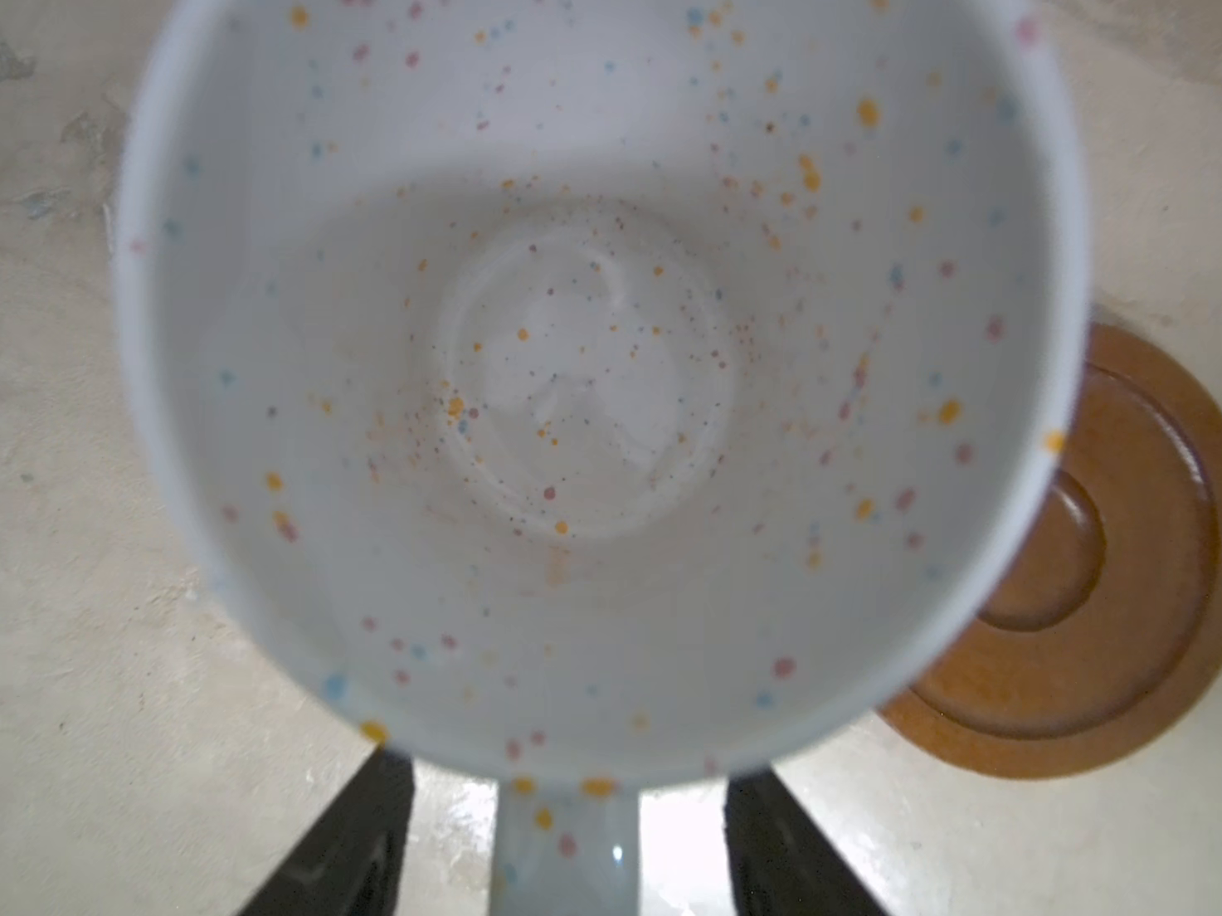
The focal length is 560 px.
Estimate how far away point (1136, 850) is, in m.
0.153
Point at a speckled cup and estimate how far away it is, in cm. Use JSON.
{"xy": [600, 285], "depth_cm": 14.0}
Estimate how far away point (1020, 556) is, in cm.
14.4
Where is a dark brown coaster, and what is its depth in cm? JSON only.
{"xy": [1092, 652], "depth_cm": 14.2}
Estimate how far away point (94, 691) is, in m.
0.159
